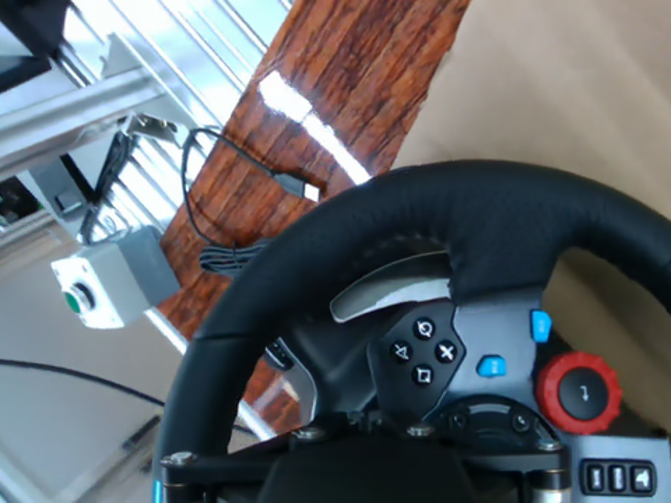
Camera distance of the spot at pixel <393, 377> in centimetres?
Answer: Roughly 25.9 cm.
What's the distance to the spot at pixel <23, 343> from the camera position in centimetres?
Answer: Roughly 201.5 cm.
How far is the spot at pixel <215, 211> from the spot at pixel <601, 267> in centimetres?
Answer: Roughly 32.7 cm.
Can you measure the spot at pixel <596, 348> to the spot at pixel <622, 172> in centimetres?
Answer: Roughly 12.2 cm.
i need the depth for the spot at pixel <622, 172>
(in centimetres)
Answer: Roughly 32.9 cm.
The spot at pixel <601, 267> is it farther from camera than the spot at pixel <215, 211>? (Y/N)
Answer: N.
In this photo, does the spot at pixel <34, 414> lie less than 80 cm from the point the shot was taken from? (Y/N)
Answer: N.
Find the depth of the spot at pixel <596, 348>. (in centimetres)
Answer: Roughly 39.2 cm.
